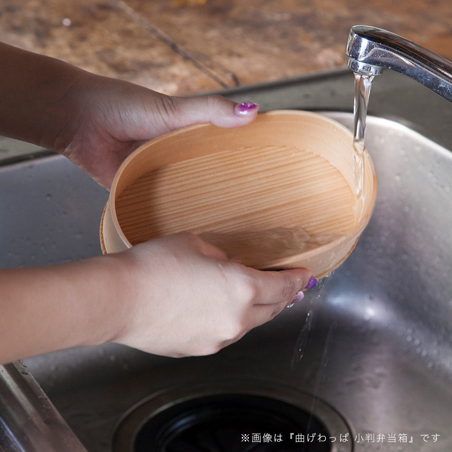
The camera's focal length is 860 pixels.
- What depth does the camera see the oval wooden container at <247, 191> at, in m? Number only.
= 0.562
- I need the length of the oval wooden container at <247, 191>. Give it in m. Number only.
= 0.170
